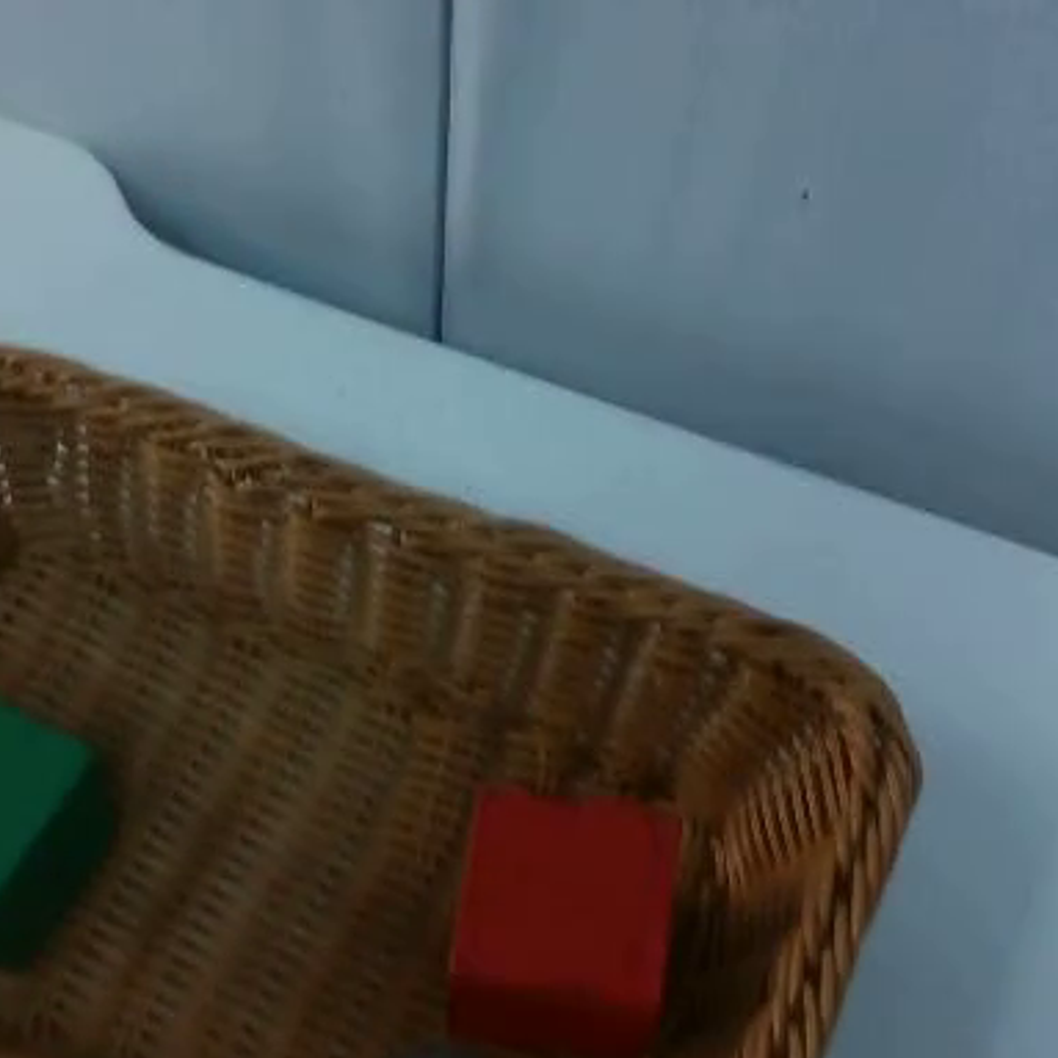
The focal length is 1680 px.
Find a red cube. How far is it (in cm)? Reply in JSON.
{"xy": [567, 896], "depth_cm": 39.0}
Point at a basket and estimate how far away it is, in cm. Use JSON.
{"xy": [302, 650], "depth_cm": 47.9}
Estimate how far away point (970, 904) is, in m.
0.454
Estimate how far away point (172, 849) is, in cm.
45.4
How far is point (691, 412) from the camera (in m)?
0.565
